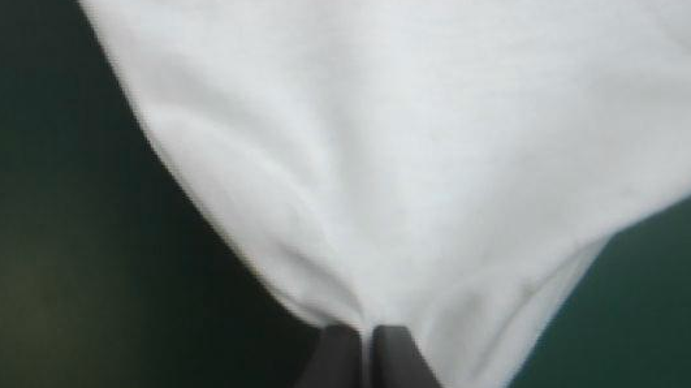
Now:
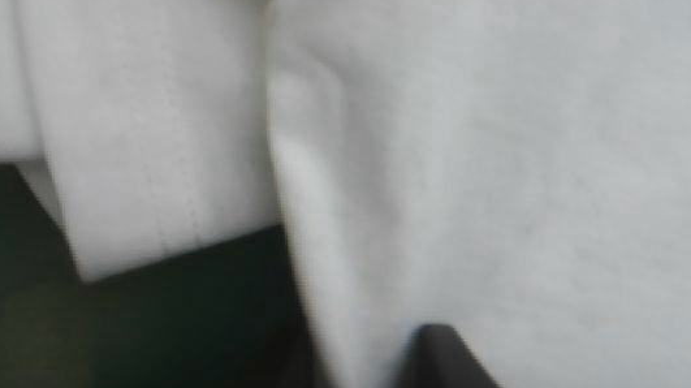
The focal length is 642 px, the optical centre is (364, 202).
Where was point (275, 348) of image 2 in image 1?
on the gripper
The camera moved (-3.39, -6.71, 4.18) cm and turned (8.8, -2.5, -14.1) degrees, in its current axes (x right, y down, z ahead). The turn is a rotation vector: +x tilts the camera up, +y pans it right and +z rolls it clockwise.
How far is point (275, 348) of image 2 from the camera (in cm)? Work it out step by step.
In image 1: it moves with the camera, so can't triangulate
Estimated depth ≈ 10.5 cm
